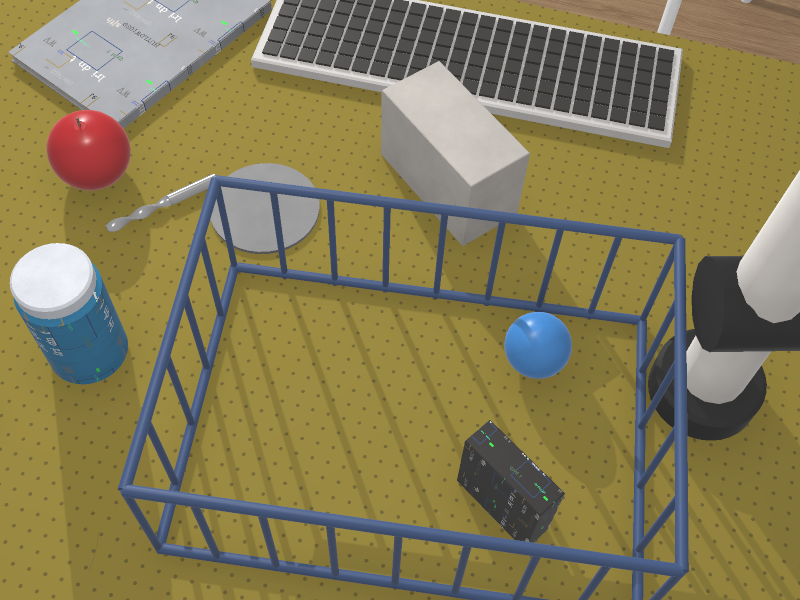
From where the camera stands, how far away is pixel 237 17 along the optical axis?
41.72 inches

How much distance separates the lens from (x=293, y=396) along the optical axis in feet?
2.779

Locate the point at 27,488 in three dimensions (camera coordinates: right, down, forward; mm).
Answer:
(-298, 151, 799)

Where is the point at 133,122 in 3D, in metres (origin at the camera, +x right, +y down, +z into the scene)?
(-0.266, -0.177, 0.998)

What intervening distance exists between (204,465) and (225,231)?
198mm

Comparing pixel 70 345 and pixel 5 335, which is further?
pixel 5 335

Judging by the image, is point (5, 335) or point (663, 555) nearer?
point (663, 555)

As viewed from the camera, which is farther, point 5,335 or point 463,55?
point 463,55

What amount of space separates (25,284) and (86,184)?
0.191m

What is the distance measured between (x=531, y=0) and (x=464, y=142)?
1690 millimetres

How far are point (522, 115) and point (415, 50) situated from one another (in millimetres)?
133

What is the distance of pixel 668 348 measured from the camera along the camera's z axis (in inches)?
33.08

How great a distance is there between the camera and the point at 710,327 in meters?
0.722

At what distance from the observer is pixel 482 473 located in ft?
2.472

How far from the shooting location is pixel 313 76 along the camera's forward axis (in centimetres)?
102.8

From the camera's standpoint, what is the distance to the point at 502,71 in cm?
102.7

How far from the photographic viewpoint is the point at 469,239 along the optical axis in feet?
3.043
